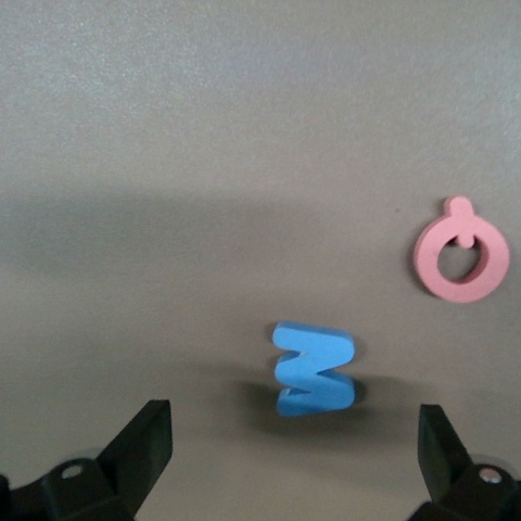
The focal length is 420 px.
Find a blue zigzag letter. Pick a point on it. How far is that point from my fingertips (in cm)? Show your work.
Where the fingertips would meet: pixel (296, 424), depth ≈ 16.4 cm
Blue zigzag letter: pixel (314, 369), depth ≈ 16.5 cm
Forward = object depth − fingertip depth = 16.5 − 16.4 = 0.1 cm
Right of the fingertips ≈ 0.7 cm
Down from the fingertips ≈ -2.1 cm
Total distance = √(forward² + right² + down²) = √(0.1² + 0.7² + (-2.1)²) = 2.2 cm
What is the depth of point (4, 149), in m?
0.160
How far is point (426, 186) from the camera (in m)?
0.153
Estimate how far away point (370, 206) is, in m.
0.156
